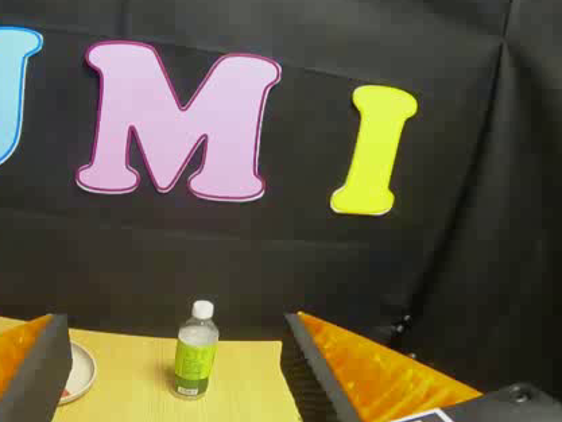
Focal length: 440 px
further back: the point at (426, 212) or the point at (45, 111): The point at (426, 212).
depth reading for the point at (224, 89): 0.769 m.
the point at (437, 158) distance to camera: 0.959 m.
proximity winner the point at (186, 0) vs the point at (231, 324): The point at (186, 0).
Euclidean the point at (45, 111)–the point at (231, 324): 0.644 m.
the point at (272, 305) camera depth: 0.969 m.
